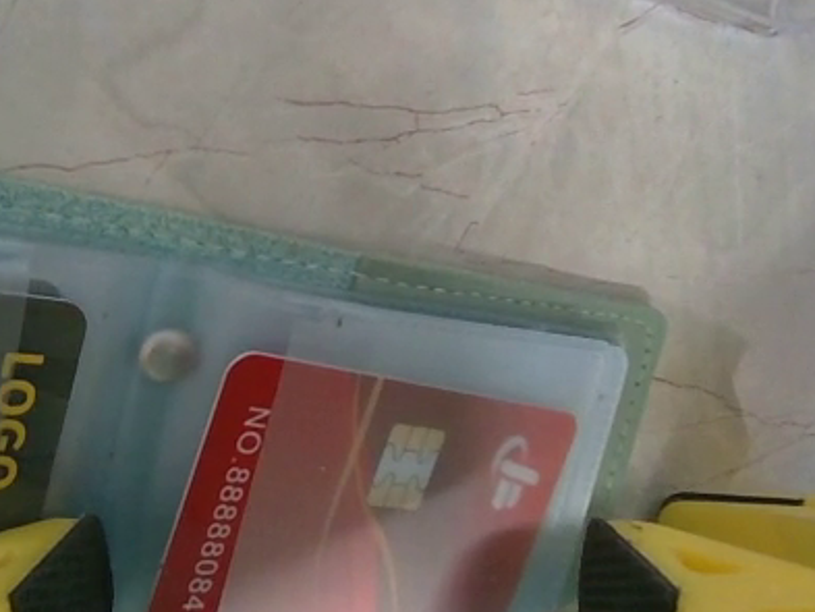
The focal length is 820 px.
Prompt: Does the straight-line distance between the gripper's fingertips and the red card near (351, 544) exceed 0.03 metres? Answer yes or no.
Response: no

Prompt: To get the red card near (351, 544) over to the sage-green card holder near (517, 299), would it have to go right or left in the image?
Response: right

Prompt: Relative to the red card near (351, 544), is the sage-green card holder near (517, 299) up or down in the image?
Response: up

